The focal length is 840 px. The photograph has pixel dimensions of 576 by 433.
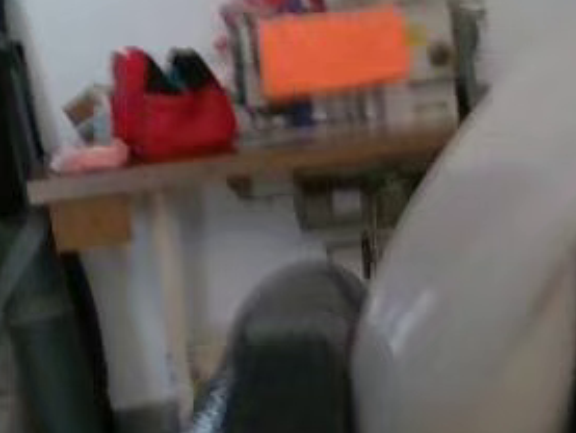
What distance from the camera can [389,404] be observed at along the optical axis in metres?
0.064

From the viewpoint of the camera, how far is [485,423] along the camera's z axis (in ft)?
0.202

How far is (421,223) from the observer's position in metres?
0.068

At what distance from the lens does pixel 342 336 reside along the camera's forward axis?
0.070 meters

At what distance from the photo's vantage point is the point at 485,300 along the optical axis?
60mm
